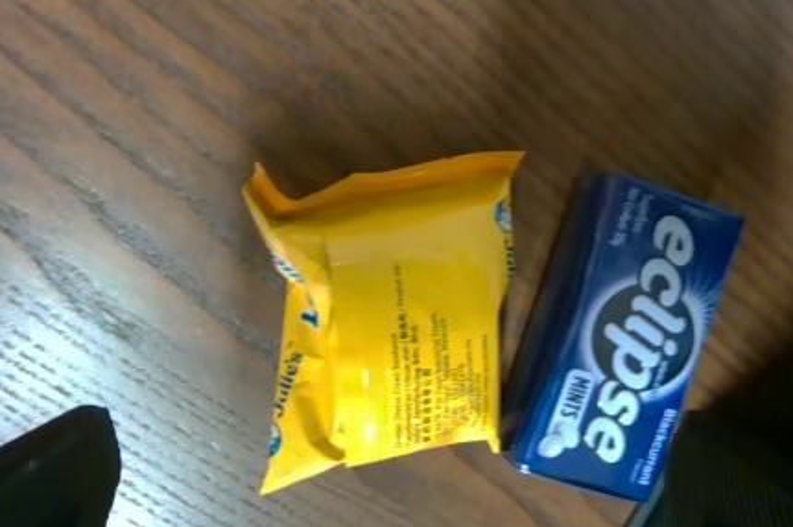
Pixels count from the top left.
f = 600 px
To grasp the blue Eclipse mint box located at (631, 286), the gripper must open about 4.1 cm.
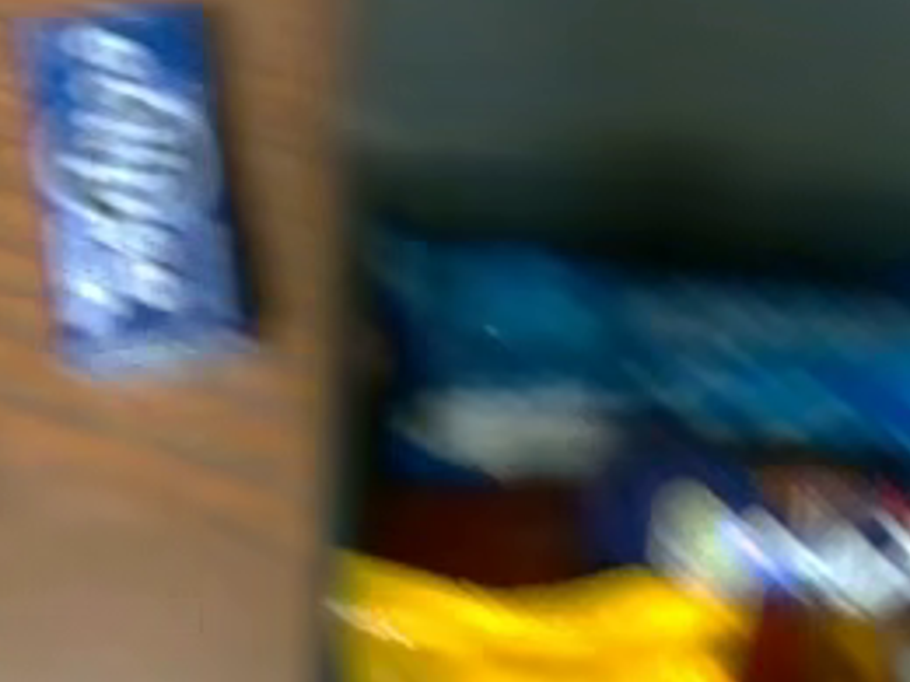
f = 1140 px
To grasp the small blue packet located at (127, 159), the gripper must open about 3.9 cm.
